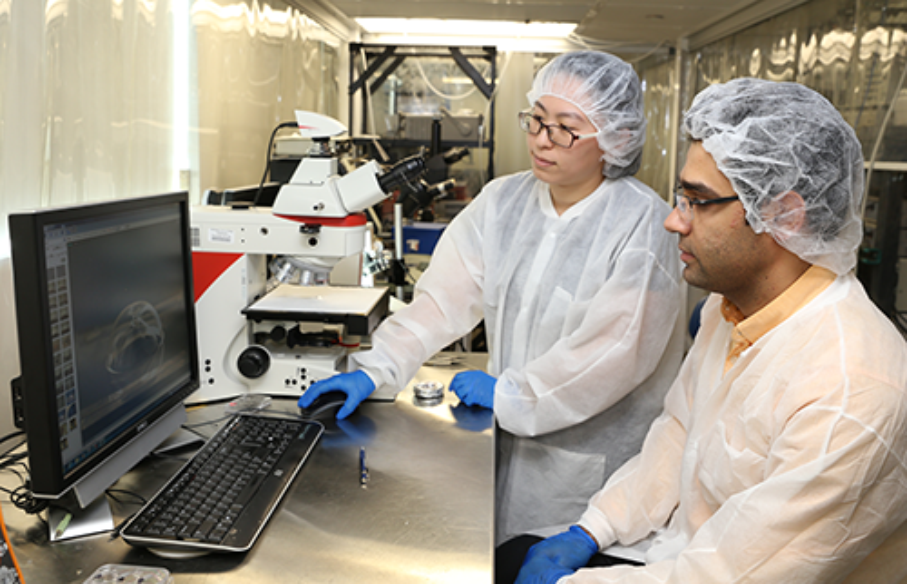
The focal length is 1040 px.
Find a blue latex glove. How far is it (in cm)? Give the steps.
Position in the image: (347, 387)
Endpoints: (300, 398), (374, 385)
Size in the image = sqrt((374 - 300)^2 + (398 - 385)^2) = 75 px
Actual size ≈ 12.9 cm
Distance from the camera = focal length * actual size / size in the image = 1040 * 12.9 / 75 = 178.9 cm
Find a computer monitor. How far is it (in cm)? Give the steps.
Position in the image: (100, 338)
Endpoints: (78, 508), (118, 200)
Size in the image = sqrt((118 - 78)^2 + (508 - 200)^2) = 311 px
Actual size ≈ 41.0 cm
Distance from the camera = focal length * actual size / size in the image = 1040 * 41.0 / 311 = 137.1 cm
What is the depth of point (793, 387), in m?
1.341
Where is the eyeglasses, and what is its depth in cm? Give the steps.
Position in the image: (550, 129)
Endpoints: (519, 118), (594, 136)
Size in the image = sqrt((594 - 519)^2 + (136 - 118)^2) = 77 px
Actual size ≈ 13.7 cm
Distance from the camera = focal length * actual size / size in the image = 1040 * 13.7 / 77 = 185.0 cm
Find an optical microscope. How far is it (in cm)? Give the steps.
Position in the image: (289, 274)
Endpoints: (224, 398), (343, 129)
Size in the image = sqrt((343 - 224)^2 + (398 - 129)^2) = 294 px
Actual size ≈ 51.6 cm
Distance from the camera = focal length * actual size / size in the image = 1040 * 51.6 / 294 = 182.5 cm
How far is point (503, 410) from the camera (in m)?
1.799
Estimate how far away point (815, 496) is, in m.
1.278
